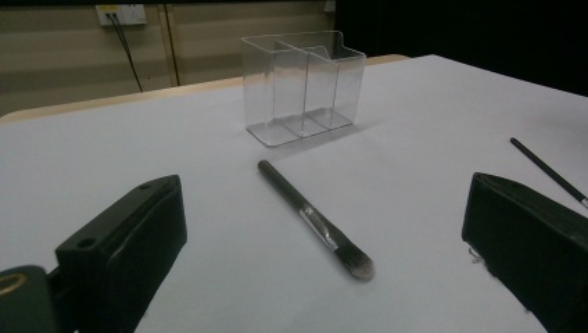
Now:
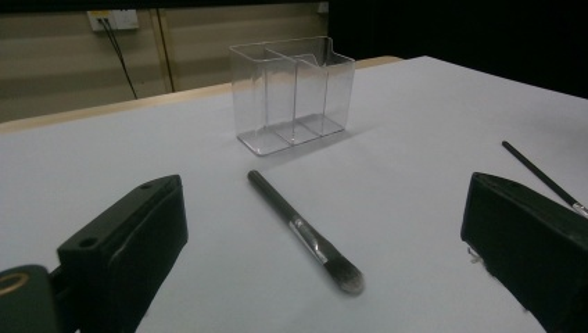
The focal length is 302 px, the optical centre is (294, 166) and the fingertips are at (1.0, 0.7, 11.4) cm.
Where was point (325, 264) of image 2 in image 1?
[335, 250]
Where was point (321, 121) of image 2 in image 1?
[329, 115]
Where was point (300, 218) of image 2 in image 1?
[310, 206]
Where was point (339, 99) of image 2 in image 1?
[348, 93]
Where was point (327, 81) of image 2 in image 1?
[337, 75]
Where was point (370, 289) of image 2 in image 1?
[381, 275]
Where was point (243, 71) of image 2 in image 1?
[255, 63]
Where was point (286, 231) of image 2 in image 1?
[296, 219]
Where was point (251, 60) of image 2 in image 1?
[264, 50]
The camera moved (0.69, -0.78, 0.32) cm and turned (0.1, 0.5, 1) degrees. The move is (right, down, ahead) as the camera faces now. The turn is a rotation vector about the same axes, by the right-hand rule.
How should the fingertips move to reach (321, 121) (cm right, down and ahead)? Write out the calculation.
Match in image 1: (329, 115)
Lens distortion: small
With the camera's turn undone = (329, 115) rotated by (-0.1, -0.5, -1) degrees = (325, 115)
Shift in y = 115 - 121 = -6 px, too small to triangulate
Depth by eye ~ 34.2 cm
Right of the camera = (x - centre x) * depth / focal length = (321 - 294) * 34.2 / 302 = 3.1 cm
Down from the camera = (y - centre y) * depth / focal length = (121 - 166) * 34.2 / 302 = -5.1 cm
Offset = (right, down, depth) - fingertips = (3.1, -5.1, 34.2) - (1.0, 0.7, 11.4) = (2.1, -5.8, 22.8) cm
Between the fingers? no
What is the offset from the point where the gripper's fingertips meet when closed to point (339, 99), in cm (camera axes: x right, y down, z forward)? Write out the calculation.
Match in image 1: (348, 93)
Lens distortion: small
With the camera's turn undone = (348, 93) rotated by (-0.1, -0.5, -1) degrees = (344, 93)
Shift in y = 93 - 99 = -6 px, too small to triangulate
Depth by eye ~ 34.3 cm
Right of the camera = (x - centre x) * depth / focal length = (339 - 294) * 34.3 / 302 = 5.1 cm
Down from the camera = (y - centre y) * depth / focal length = (99 - 166) * 34.3 / 302 = -7.6 cm
Offset = (right, down, depth) - fingertips = (5.1, -7.6, 34.3) - (1.0, 0.7, 11.4) = (4.1, -8.3, 22.9) cm
Between the fingers? no
